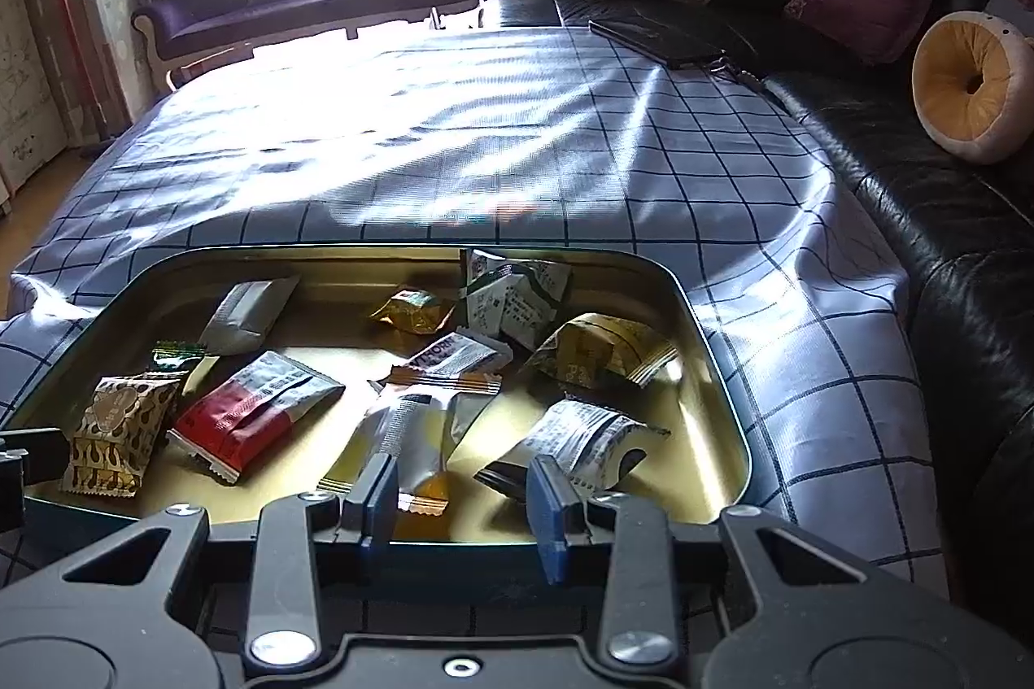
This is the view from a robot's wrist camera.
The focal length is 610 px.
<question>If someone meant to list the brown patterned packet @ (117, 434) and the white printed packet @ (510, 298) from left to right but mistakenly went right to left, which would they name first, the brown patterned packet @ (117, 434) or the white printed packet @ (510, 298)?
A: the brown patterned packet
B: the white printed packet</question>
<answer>B: the white printed packet</answer>
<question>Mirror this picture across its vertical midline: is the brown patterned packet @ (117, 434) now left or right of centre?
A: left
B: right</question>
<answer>B: right</answer>
